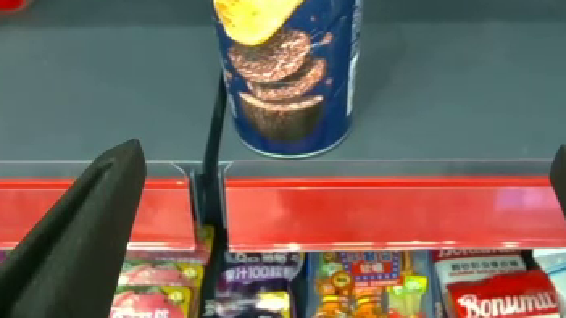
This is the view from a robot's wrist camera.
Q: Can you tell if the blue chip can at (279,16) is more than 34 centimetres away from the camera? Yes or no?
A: No.
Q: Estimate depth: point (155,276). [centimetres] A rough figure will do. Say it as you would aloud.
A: Sixty-six centimetres.
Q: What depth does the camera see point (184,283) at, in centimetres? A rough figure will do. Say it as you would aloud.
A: Sixty-five centimetres.
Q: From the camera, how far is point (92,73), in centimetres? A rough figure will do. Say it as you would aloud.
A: Thirty-five centimetres.
